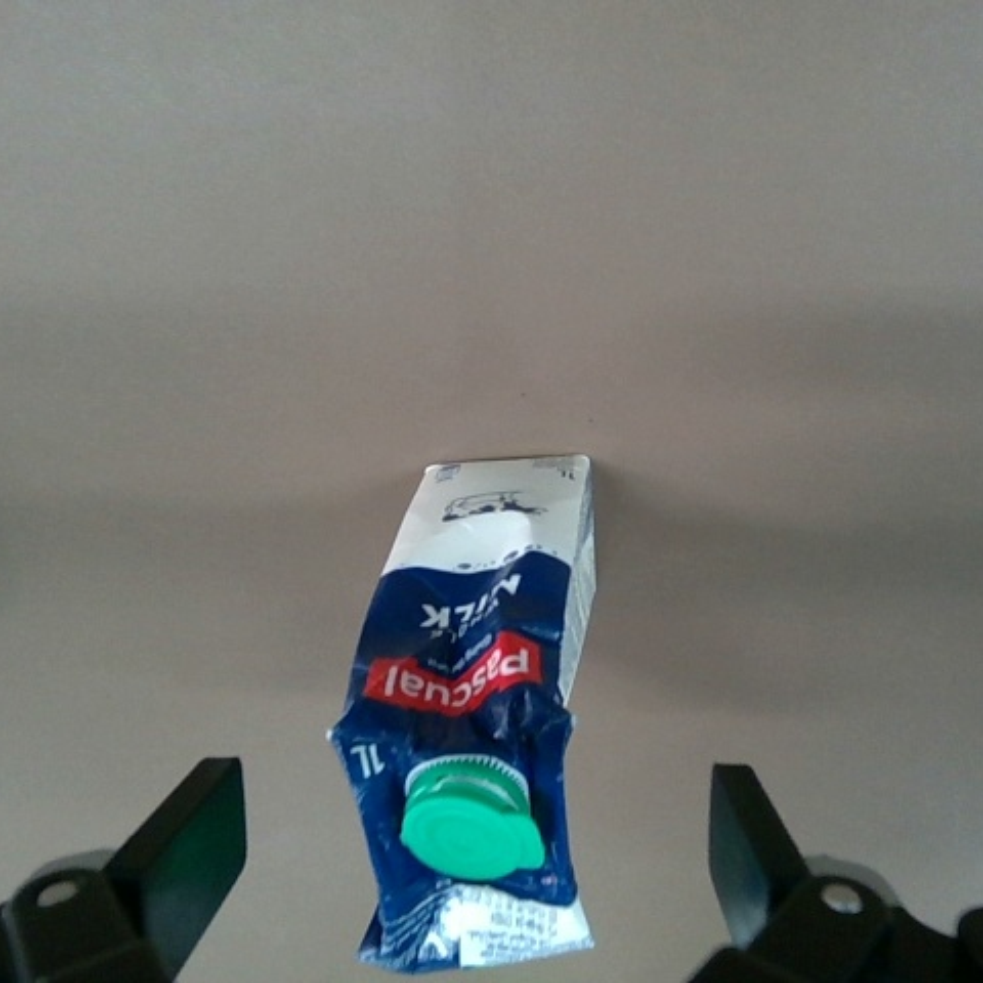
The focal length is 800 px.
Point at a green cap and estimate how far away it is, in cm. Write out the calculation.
Position in the image: (472, 828)
Edges: (404, 817), (529, 817)
Size in the image = 529 - 404 = 125 px
Actual size ~ 3.0 cm
Depth = focal length * actual size / size in the image = 800 * 3.0 / 125 = 19.2 cm
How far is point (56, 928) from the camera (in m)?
0.099
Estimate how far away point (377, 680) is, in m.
0.209
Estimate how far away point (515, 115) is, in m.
0.307
